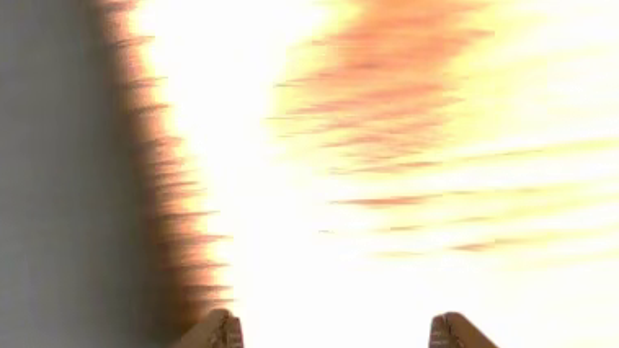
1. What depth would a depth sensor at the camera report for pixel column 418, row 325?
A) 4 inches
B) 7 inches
B
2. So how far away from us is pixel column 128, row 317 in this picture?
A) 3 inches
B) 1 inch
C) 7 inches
C
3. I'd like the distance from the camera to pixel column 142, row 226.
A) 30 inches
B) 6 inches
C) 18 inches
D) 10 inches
B
